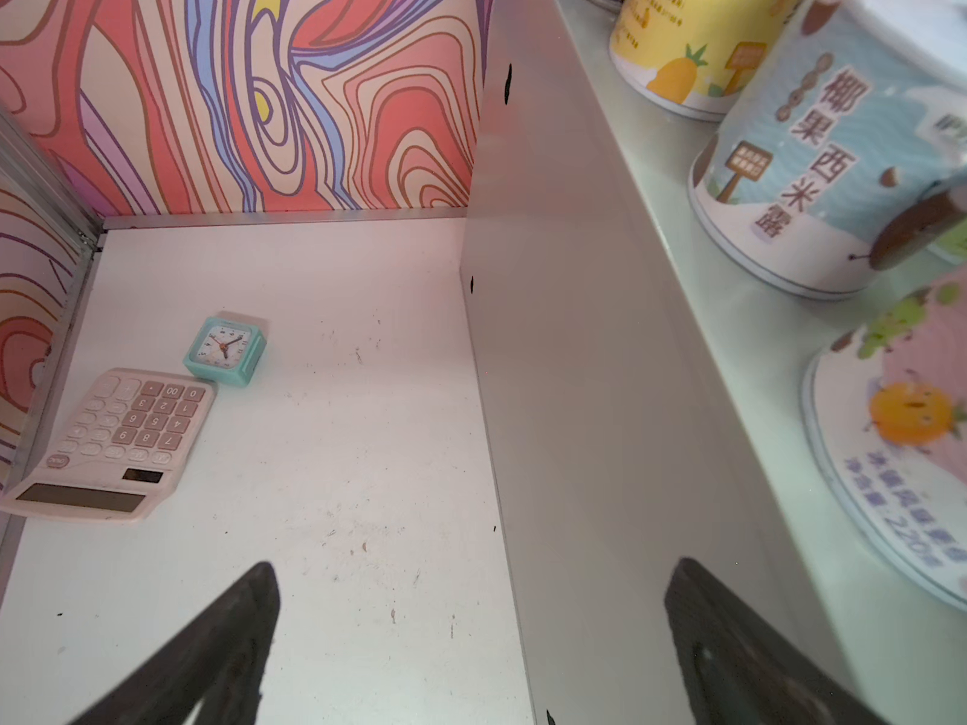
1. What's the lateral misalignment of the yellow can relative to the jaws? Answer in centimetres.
The lateral offset of the yellow can from the gripper fingertips is 8.8cm right.
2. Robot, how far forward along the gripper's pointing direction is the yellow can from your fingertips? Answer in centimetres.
Looking down the gripper's axis, the fingertips are behind the yellow can by 13.1cm.
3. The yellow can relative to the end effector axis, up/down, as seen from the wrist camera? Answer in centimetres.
In the wrist camera image, the vertical offset of the yellow can from the gripper's pointing line is 11.7cm up.
